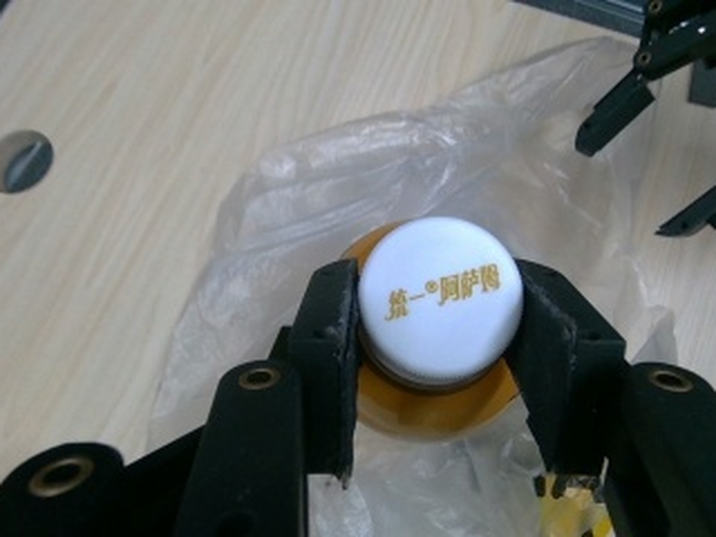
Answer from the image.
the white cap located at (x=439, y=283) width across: 3 cm
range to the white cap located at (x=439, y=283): 9 cm
